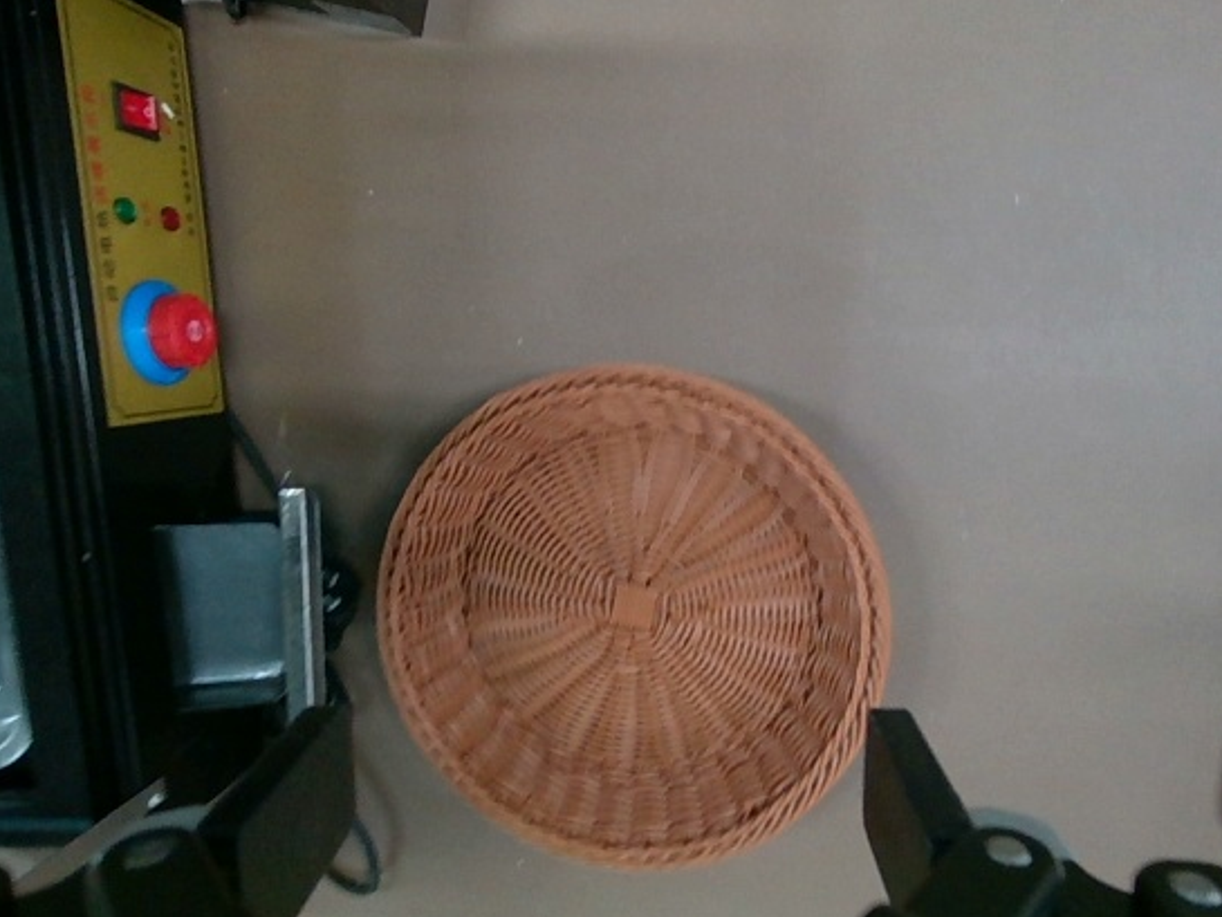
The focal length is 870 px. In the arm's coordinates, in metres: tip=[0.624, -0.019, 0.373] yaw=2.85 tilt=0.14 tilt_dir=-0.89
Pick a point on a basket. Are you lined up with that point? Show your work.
Basket: at (637, 595)
Where the gripper would land: (725, 473)
Offset right in the image ≈ -0.053 m
Offset up in the image ≈ -0.073 m
Image right, in the arm's axes = (cos(yaw), sin(yaw)) = (cos(2.85), sin(2.85)) = (-0.958, 0.287)
Image up, in the arm's axes = (-sin(yaw), cos(yaw)) = (-0.287, -0.958)
Move = offset right × image right + offset up × image up = -0.053 × (-0.958, 0.287) + (-0.073) × (-0.287, -0.958) = (0.072, 0.055) m
Goal = tip + move = (0.624, -0.019) + (0.072, 0.055) = (0.696, 0.036) m
Length of the move = √(0.072² + 0.055²) = 0.091 m
Lined up (within 0.02 m)? 0.091 ≥ 0.02, so no
